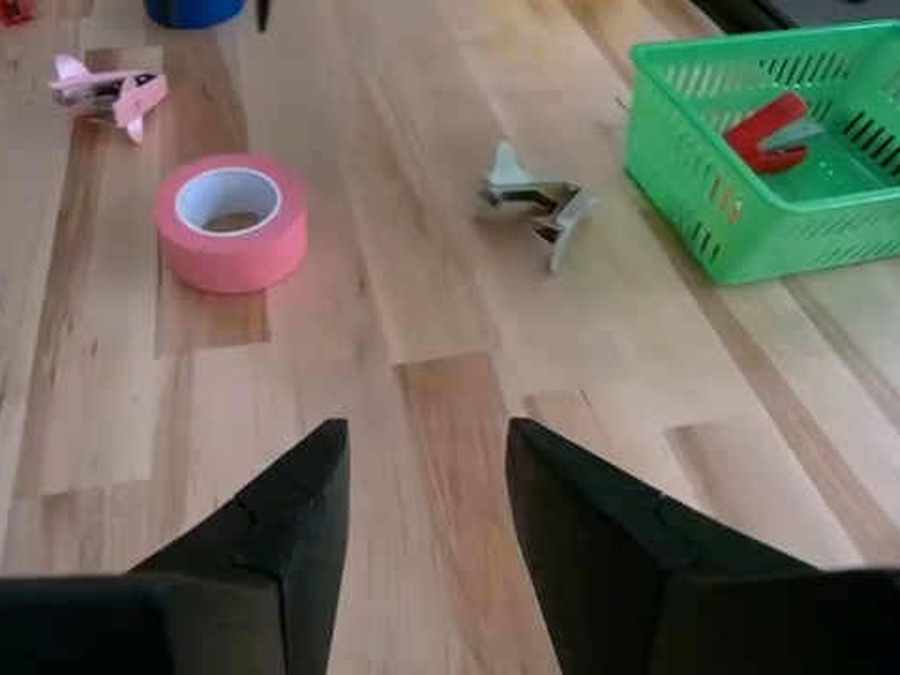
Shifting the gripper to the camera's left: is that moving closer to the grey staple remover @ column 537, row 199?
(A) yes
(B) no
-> B
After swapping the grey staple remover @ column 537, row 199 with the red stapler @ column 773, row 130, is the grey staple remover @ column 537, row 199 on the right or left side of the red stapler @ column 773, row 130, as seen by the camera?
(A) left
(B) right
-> B
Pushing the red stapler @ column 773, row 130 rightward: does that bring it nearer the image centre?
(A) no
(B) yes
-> A
